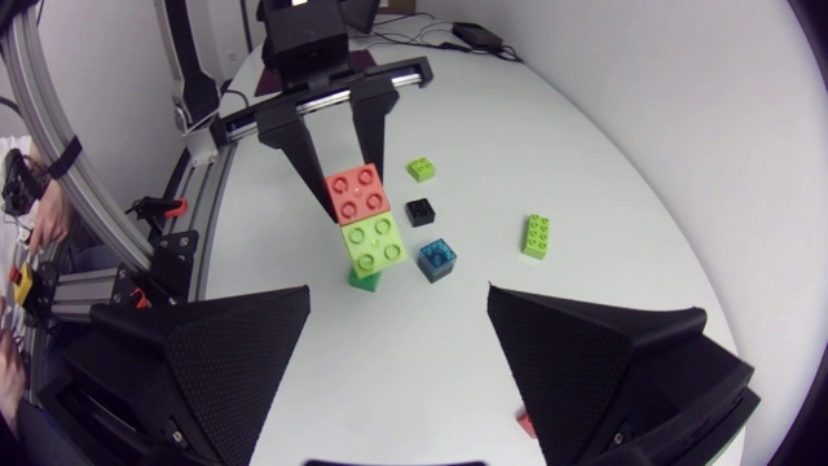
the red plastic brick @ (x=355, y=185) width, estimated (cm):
3.0
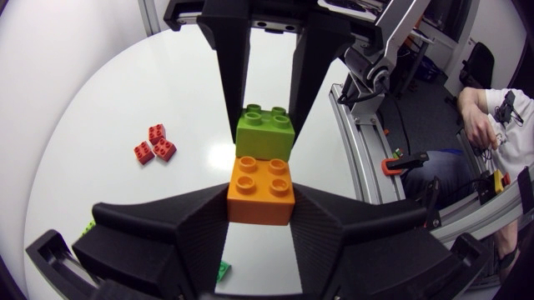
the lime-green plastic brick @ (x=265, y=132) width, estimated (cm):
3.0
